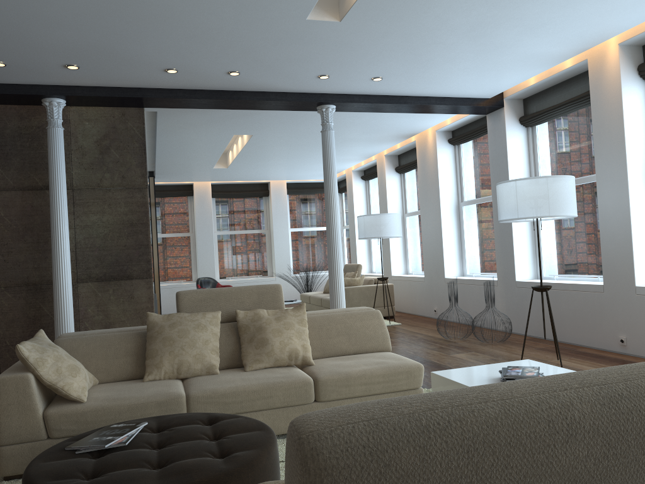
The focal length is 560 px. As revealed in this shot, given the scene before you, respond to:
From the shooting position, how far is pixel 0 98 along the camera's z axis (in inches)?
220

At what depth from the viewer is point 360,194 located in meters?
12.6

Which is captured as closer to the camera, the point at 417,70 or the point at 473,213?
the point at 417,70

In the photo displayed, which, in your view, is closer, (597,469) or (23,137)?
(597,469)

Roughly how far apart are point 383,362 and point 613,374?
3060 millimetres

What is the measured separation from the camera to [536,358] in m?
5.50

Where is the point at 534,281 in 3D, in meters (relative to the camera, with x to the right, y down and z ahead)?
(2.57, 0.48, 6.79)

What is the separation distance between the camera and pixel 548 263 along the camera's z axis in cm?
696

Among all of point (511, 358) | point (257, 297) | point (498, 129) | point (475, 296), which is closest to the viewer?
point (257, 297)

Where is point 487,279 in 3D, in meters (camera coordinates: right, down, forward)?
(2.28, 0.52, 7.71)

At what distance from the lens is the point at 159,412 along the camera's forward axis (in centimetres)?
324

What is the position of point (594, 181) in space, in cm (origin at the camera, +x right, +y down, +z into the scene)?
(300, -67, 617)

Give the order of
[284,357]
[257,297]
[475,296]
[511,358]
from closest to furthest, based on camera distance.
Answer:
[284,357] → [257,297] → [511,358] → [475,296]

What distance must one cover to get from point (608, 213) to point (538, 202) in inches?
45.2

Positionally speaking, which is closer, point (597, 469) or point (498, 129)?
point (597, 469)

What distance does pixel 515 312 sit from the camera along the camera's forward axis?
23.3 feet

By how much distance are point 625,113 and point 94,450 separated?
209 inches

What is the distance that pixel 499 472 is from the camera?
722mm

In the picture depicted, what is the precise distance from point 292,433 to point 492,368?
3.96 m

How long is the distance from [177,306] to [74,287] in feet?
8.32

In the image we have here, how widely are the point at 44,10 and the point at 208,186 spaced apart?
9.18m

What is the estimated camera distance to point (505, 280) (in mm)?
7264

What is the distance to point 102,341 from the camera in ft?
12.3
